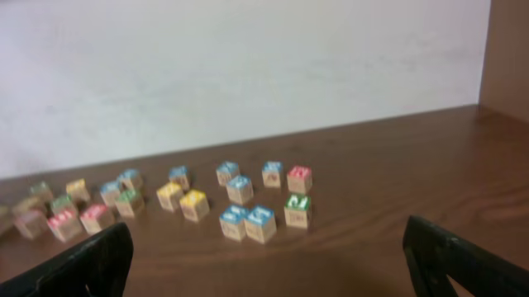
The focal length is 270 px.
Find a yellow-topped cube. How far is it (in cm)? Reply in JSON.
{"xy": [193, 205], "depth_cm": 38.8}
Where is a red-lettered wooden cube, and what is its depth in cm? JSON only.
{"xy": [300, 174], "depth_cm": 41.7}
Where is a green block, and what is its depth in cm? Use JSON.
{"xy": [298, 202], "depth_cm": 35.8}
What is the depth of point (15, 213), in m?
0.443
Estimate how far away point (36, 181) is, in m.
0.606
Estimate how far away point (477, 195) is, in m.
0.362
